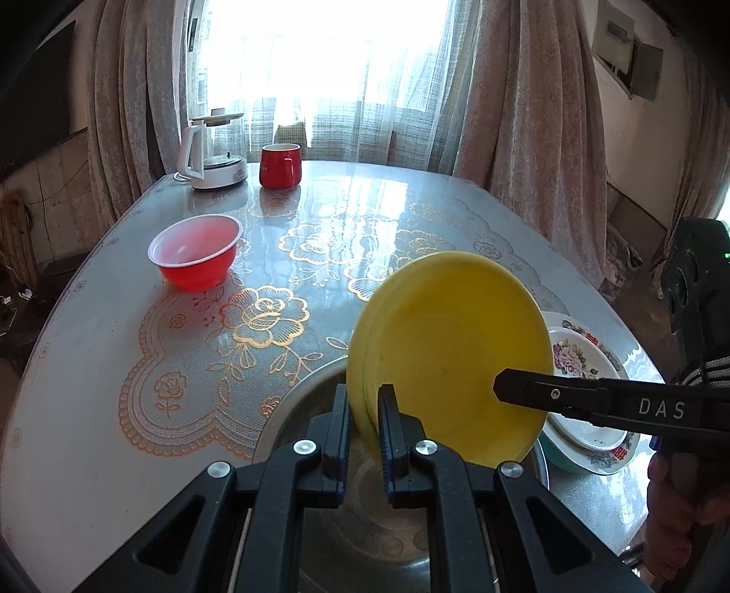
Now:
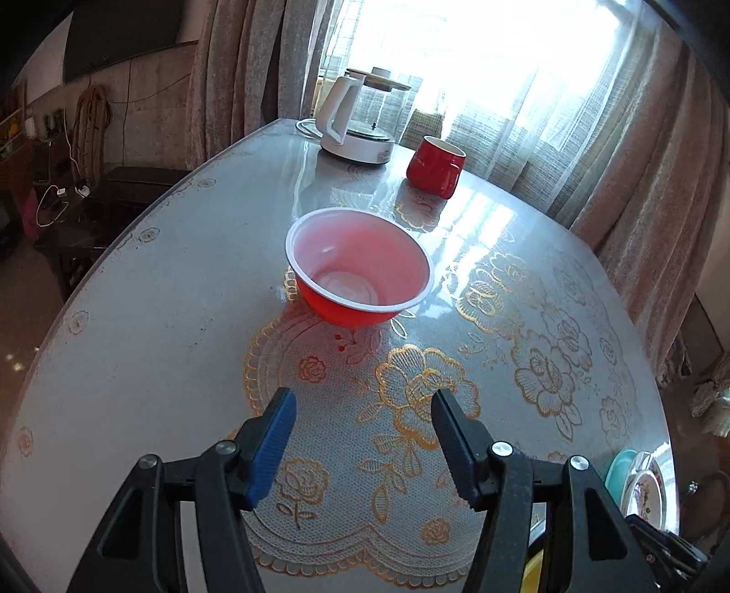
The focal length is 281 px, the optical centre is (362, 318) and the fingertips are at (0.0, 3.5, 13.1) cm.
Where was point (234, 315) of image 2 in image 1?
[133, 309]
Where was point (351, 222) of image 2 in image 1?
[194, 226]
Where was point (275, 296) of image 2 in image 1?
[157, 290]
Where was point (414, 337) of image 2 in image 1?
[250, 283]
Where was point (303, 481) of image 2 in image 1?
[171, 385]
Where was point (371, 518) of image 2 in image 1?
[217, 402]
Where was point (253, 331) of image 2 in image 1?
[144, 313]
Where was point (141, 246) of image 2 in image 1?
[76, 294]
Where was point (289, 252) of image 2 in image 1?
[151, 256]
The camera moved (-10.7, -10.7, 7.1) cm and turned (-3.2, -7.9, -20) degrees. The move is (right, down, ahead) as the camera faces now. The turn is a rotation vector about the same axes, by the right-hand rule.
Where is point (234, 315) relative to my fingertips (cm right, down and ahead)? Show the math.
In image 1: (133, 309)
Lens distortion: too large to triangulate
Depth by eye ≈ 20.1 cm
Right of the camera ≈ -9.9 cm
Down from the camera ≈ -0.3 cm
From the fingertips = (right, down, depth) - fingertips = (-9.9, -0.3, 20.1) - (0.0, 3.5, 13.1) = (-9.9, -3.8, 7.0) cm
Between the fingers? no
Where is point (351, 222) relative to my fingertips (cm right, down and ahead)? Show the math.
In image 1: (194, 226)
Lens distortion: too large to triangulate
Depth by eye ≈ 23.6 cm
Right of the camera ≈ -0.9 cm
Down from the camera ≈ -8.4 cm
From the fingertips = (right, down, depth) - fingertips = (-0.9, -8.4, 23.6) - (0.0, 3.5, 13.1) = (-0.9, -11.9, 10.5) cm
Between the fingers? no
